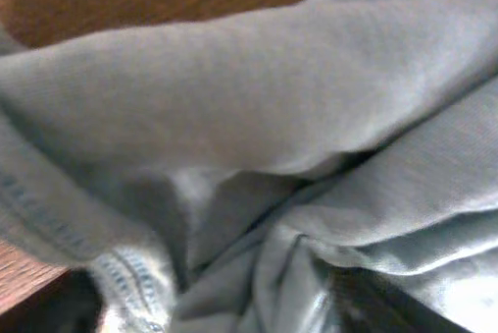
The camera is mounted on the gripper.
Distance from the claw tips to the fabric near (223, 159) is estimated at 36 mm.
